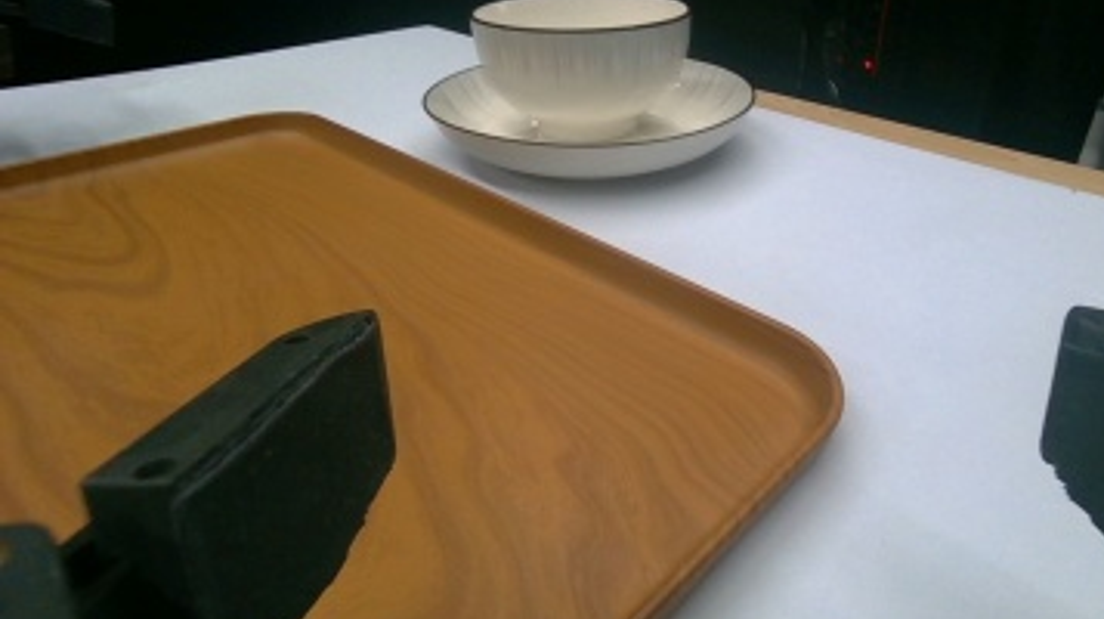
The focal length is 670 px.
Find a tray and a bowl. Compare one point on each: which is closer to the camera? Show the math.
Tray: pixel (613, 406), depth ≈ 19.5 cm
Bowl: pixel (579, 47), depth ≈ 31.3 cm
Depths: 19.5 < 31.3
Closer: tray
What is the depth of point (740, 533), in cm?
15.1
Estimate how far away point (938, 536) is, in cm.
16.1
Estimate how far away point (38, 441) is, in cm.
18.0
